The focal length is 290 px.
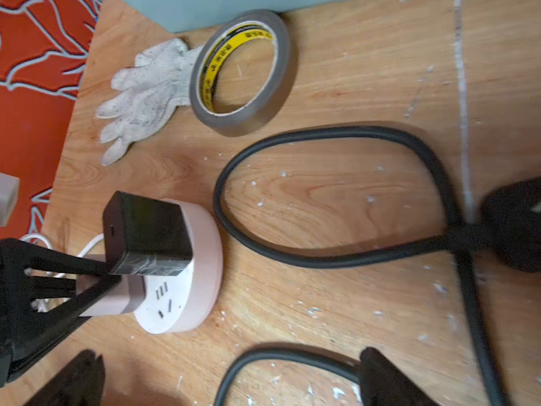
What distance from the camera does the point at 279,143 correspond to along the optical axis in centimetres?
22.8

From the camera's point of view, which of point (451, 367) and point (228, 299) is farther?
point (228, 299)

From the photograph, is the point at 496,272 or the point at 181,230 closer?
the point at 496,272

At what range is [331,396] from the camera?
17.6 centimetres

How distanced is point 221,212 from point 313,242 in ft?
0.264

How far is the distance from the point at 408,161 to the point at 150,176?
25.0 cm

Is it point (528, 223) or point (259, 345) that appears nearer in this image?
point (528, 223)

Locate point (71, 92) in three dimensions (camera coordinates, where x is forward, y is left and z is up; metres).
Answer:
(0.519, 0.401, 0.206)

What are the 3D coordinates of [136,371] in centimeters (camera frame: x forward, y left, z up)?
(25.8, 12.9, -15.0)

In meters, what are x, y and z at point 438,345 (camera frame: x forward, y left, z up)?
(0.159, -0.082, -0.066)

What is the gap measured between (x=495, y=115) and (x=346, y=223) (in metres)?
0.089

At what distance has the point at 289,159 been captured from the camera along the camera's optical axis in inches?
8.80

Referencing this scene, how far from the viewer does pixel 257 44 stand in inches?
10.44

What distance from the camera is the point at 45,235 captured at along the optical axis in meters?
0.423

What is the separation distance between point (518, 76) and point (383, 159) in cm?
6.9

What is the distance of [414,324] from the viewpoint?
16.5 cm

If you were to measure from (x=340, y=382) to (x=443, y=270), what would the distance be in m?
0.082

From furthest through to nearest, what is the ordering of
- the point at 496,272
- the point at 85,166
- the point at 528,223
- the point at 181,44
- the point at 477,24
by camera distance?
the point at 85,166 → the point at 181,44 → the point at 477,24 → the point at 496,272 → the point at 528,223

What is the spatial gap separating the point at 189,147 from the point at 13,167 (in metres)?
0.411

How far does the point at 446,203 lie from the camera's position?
0.164 metres

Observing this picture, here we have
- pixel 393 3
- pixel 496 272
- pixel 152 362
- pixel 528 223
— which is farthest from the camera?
pixel 152 362

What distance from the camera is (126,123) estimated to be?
34.0 centimetres

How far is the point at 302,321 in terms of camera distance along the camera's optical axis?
7.60 inches
